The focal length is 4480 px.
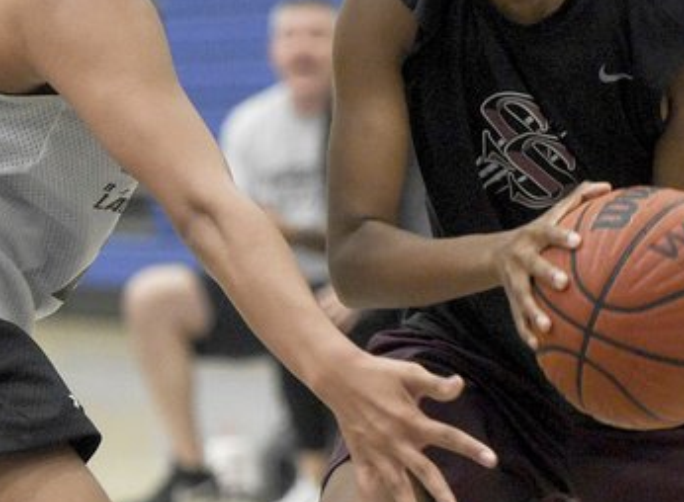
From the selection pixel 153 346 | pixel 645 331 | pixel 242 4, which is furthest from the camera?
pixel 242 4

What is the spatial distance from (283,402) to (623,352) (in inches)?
329

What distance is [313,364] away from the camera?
4416mm

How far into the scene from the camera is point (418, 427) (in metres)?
4.37

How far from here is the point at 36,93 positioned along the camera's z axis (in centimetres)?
484

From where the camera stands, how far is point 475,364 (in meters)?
5.59

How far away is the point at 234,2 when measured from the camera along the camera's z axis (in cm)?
2121

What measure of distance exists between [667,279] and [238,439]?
1029cm

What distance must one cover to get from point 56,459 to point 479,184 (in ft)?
3.05

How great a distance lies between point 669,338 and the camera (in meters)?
4.81

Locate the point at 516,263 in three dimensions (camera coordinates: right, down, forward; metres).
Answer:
(0.19, 0.01, 4.88)

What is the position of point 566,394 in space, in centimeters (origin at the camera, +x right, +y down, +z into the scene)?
(25, 16, 497)

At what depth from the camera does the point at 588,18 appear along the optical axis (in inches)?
210

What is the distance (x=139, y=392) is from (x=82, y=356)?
1140 millimetres

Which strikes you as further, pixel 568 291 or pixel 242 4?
pixel 242 4

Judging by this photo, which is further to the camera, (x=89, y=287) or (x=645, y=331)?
(x=89, y=287)

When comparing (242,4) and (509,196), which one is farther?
(242,4)

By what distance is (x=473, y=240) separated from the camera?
5.11 meters

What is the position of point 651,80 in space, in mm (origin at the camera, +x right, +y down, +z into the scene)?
(364, -201, 5276)

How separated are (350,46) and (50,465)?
0.91 meters

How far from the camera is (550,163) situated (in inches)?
214

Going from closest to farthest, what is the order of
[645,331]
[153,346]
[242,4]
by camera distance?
[645,331]
[153,346]
[242,4]

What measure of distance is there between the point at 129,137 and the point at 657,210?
0.64 m
